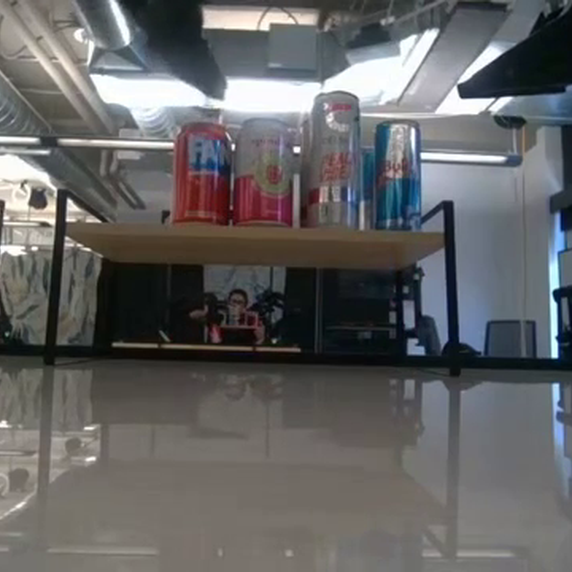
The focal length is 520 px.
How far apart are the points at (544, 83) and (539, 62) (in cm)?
1.2
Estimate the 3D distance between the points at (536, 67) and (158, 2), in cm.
34.1
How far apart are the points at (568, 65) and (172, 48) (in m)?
0.37
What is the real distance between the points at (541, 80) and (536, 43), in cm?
2.0
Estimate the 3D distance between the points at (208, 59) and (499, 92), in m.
0.29
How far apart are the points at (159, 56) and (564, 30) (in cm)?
46.6
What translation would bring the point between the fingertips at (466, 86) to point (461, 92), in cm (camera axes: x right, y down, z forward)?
0.9, -0.8, 3.3
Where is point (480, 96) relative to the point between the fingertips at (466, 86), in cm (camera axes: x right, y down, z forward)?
2.2, -0.4, 3.0
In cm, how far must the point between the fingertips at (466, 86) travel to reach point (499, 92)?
4.5
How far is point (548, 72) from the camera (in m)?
0.30
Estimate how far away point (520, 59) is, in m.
0.30
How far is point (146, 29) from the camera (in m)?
0.49
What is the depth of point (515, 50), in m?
0.30
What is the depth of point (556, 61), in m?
0.30
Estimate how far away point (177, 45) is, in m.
0.53
